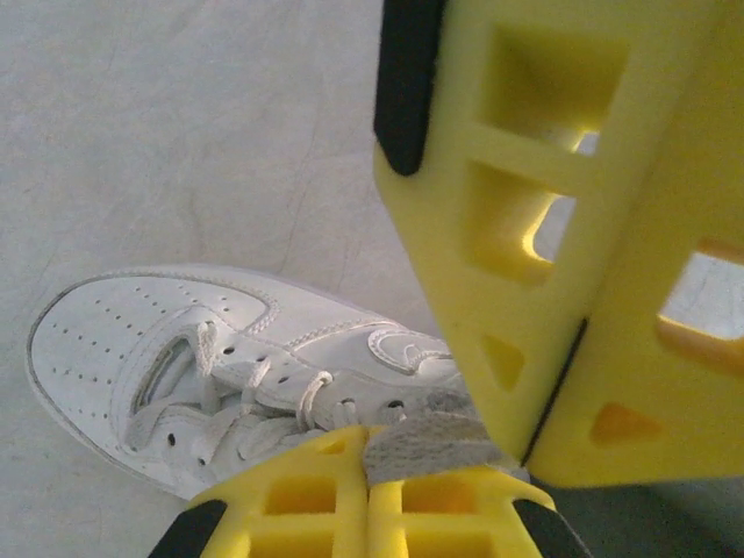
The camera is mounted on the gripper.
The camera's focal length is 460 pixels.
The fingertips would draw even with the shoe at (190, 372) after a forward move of 2.1 inches.
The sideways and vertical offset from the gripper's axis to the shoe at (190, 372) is 2.3 inches to the left and 0.8 inches down.
